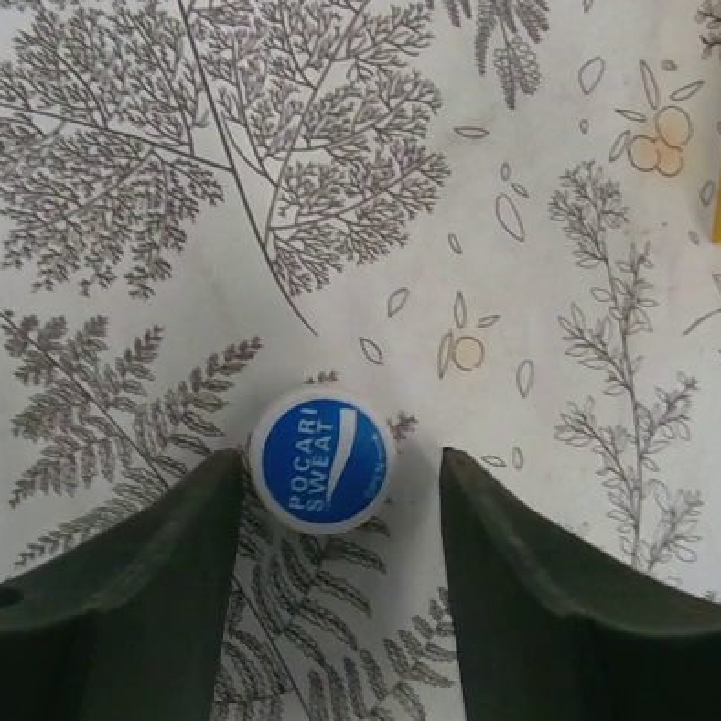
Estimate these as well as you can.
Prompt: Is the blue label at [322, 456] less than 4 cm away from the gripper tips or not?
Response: Yes

